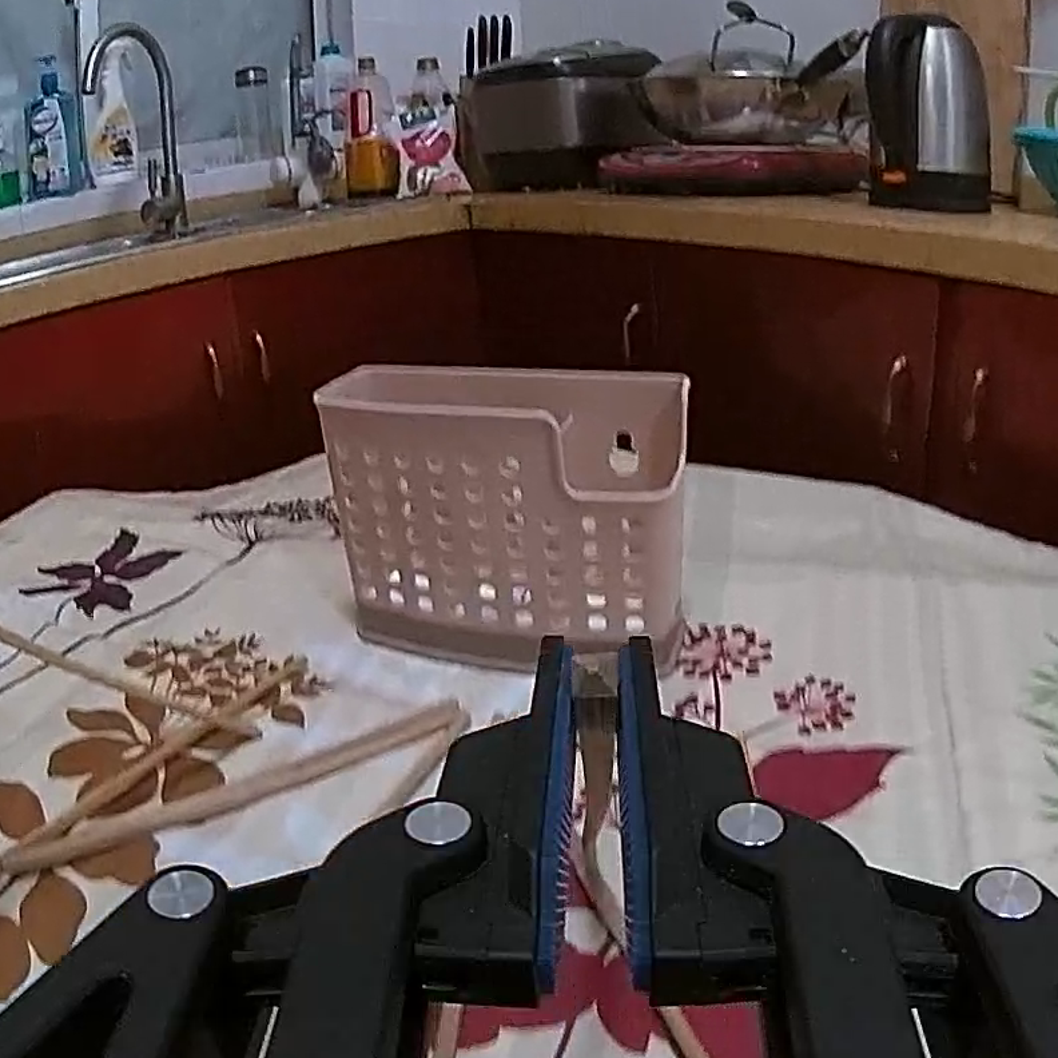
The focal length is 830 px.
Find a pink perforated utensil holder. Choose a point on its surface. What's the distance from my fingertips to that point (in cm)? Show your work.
Where the fingertips would meet: at (605, 686), depth ≈ 12.9 cm
Pink perforated utensil holder: at (510, 510), depth ≈ 39.1 cm
Forward = object depth − fingertip depth = 39.1 − 12.9 = 26.2 cm
Right of the fingertips ≈ -4.3 cm
Down from the fingertips ≈ -1.2 cm
Distance = √(forward² + right² + down²) = √(26.2² + (-4.3)² + (-1.2)²) = 26.6 cm
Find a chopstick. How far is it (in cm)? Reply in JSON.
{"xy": [43, 848], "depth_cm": 28.2}
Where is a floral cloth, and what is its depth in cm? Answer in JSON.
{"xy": [955, 692], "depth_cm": 38.5}
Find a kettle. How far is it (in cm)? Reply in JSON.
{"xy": [926, 88], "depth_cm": 77.3}
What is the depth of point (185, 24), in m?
1.40
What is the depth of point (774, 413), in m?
0.86
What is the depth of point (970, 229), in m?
0.69
